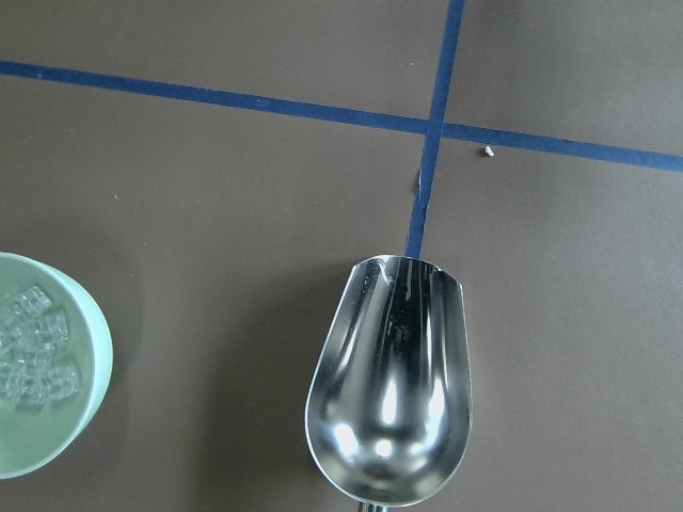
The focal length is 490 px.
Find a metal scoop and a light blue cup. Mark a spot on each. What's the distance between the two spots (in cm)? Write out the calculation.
Metal scoop: at (390, 400), depth ~ 30.2 cm
Light blue cup: at (36, 434), depth ~ 33.6 cm
Offset in the image plane ~ 24.0 cm
Depth offset = 33.6 - 30.2 = 3.4 cm
Straight-line distance = sqrt(offset in the image plane**2 + depth offset**2) = sqrt(24.0**2 + 3.4**2) = 24.2 cm
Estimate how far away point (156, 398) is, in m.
0.344
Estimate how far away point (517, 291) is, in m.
0.327
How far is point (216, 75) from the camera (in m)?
0.348
